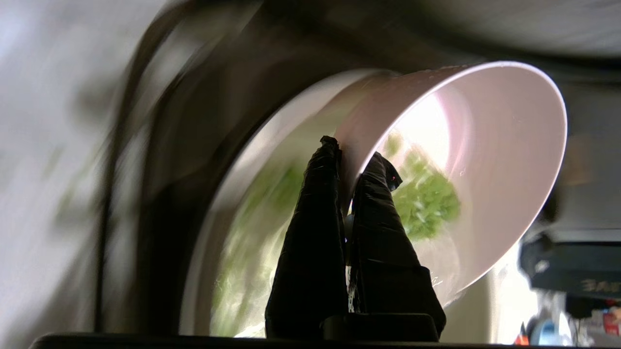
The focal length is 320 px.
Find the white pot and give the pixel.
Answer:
(271, 146)

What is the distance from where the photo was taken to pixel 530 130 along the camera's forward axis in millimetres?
172

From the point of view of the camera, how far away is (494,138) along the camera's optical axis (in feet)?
0.61

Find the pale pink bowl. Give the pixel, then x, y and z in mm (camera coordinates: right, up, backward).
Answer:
[490, 160], at (111, 11, -194)

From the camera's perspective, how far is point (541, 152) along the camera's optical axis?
0.575 ft

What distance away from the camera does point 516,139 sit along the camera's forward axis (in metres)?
0.18

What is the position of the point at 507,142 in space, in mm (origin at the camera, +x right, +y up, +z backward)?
(115, 21, -185)

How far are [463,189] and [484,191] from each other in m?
0.01

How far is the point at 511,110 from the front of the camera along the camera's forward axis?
0.556 ft

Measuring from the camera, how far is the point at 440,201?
20.5cm

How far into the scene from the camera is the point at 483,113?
17.9 centimetres

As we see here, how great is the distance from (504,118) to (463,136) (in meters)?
0.02

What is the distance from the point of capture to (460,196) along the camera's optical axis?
20.7cm

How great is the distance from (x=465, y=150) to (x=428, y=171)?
0.085 ft

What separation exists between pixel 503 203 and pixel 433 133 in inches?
2.42

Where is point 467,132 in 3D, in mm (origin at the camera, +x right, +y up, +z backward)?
(95, 27, -191)
